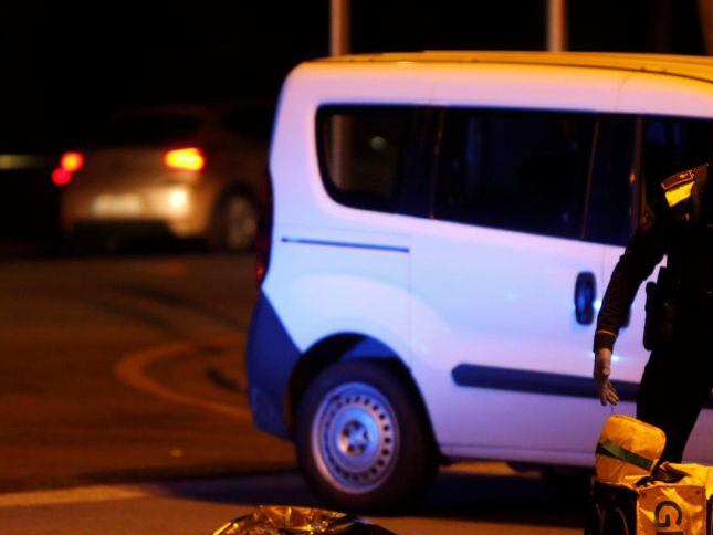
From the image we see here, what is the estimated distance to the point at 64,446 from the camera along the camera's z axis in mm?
27244

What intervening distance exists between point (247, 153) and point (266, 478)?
24.5 m

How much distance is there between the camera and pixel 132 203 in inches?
1937

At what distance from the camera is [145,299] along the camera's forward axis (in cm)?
4069

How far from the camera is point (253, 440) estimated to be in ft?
93.3

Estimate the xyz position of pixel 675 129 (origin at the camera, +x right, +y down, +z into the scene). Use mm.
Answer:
(1305, -562, 20630)

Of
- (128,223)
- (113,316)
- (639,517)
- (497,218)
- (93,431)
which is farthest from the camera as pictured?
(128,223)

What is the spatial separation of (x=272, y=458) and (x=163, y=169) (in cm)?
2217

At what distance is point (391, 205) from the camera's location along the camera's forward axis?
72.8 feet

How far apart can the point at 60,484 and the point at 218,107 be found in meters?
27.3

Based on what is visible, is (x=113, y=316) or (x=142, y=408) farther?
(x=113, y=316)

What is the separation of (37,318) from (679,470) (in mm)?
21746

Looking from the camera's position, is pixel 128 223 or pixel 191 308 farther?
pixel 128 223

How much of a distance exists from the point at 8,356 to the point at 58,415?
4222mm

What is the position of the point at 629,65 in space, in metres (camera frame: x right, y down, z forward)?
(1.15, -0.85, 21.24)

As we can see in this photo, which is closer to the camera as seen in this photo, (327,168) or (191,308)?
(327,168)

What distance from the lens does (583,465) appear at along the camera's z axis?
2112 cm

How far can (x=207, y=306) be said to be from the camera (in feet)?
131

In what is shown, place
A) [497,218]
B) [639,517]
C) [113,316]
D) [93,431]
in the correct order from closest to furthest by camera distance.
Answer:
[639,517]
[497,218]
[93,431]
[113,316]

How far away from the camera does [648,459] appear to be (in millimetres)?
15746

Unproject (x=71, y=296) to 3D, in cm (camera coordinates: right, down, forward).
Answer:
(-229, 24, 4050)

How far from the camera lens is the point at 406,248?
21.9 metres

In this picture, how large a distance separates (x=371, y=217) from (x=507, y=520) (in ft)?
4.81
